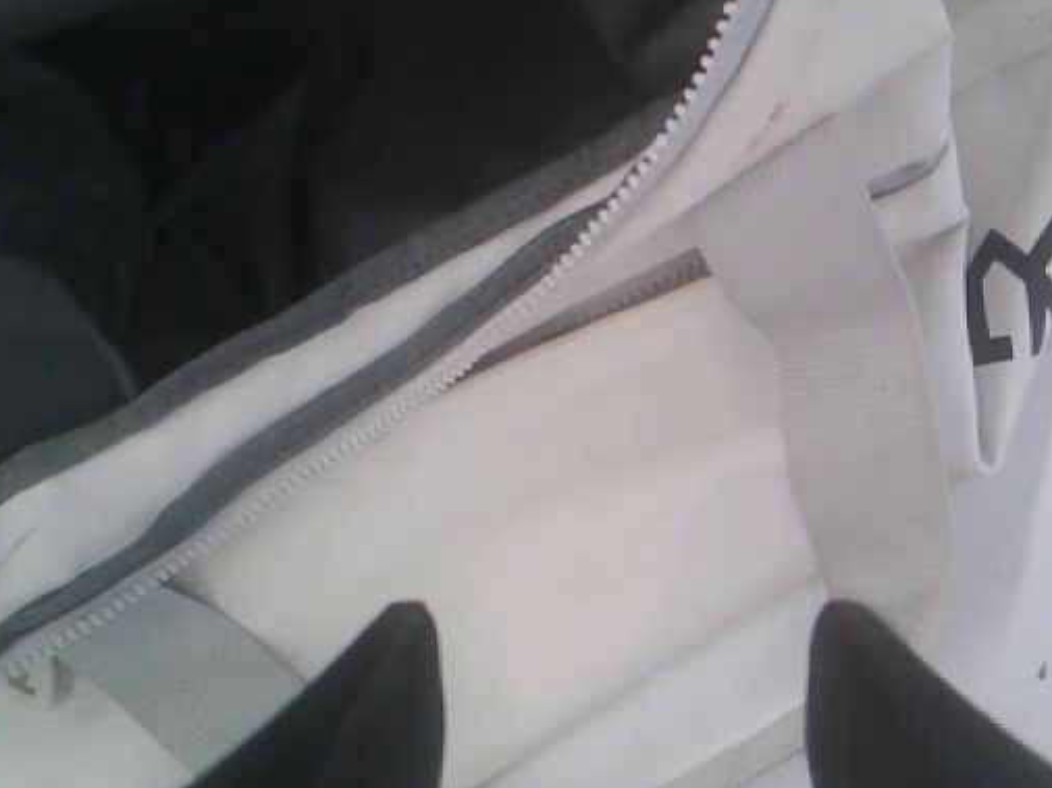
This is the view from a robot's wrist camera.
Looking at this photo, what's the depth of the grey strap?
Answer:
0.245 m, roughly.
the grey strap, width
Answer:
About 0.039 m.
